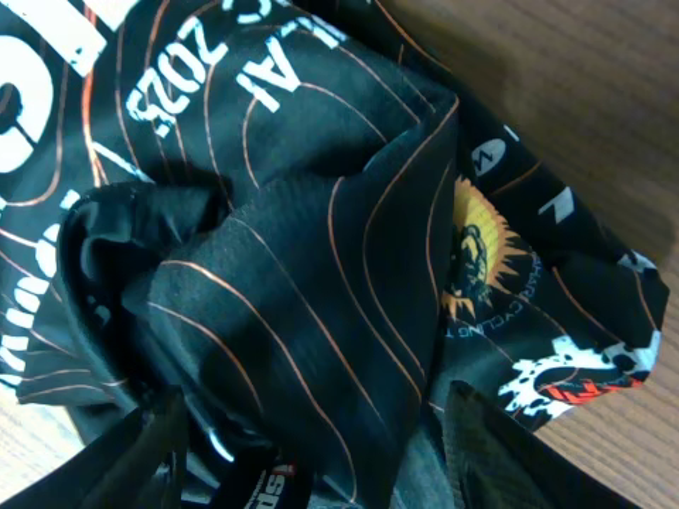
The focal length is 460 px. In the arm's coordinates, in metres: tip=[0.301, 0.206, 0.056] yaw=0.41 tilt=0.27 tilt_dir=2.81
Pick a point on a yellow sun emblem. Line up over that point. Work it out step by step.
Yellow sun emblem: at (484, 239)
Going straight down, the gripper lands at: (320, 396)
Gap right in the picture ≈ 0.037 m
Gap up in the picture ≈ 0.032 m
Picture right, in the arm's axes = (cos(yaw), sin(yaw)) = (cos(0.41), sin(0.41)) = (0.917, 0.399)
Picture up, in the arm's axes = (-sin(yaw), cos(yaw)) = (-0.399, 0.917)
Move = gap right * picture right + gap up * picture up = 0.037 * (0.917, 0.399) + 0.032 * (-0.399, 0.917) = (0.021, 0.044) m
Target = tip + move = (0.301, 0.206) + (0.021, 0.044) = (0.322, 0.250) m
Distance to move = sqrt(0.021^2 + 0.044^2) = 0.049 m
Lined up already (within 0.02 m)? 0.049 >= 0.02, so no
